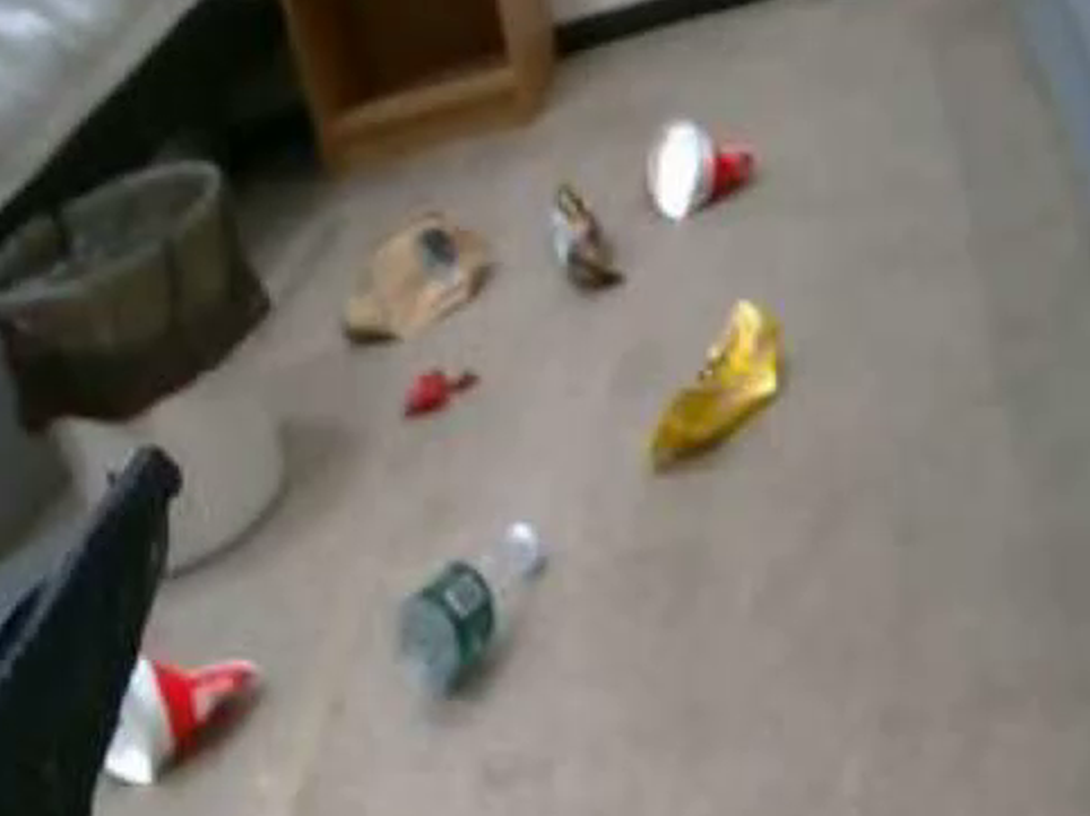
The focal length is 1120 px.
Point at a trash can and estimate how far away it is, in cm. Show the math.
Pixel: (118, 292)
Edge pixels: (24, 418), (241, 340)
Span in pixels = √((241 - 24)² + (418 - 340)²) = 231 px
True span ≈ 21.6 cm
Depth = focal length · true span / span in pixels = 1120 · 21.6 / 231 = 104.7 cm
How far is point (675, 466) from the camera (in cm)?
104.7
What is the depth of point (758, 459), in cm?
101.5
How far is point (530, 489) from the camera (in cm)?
108.8
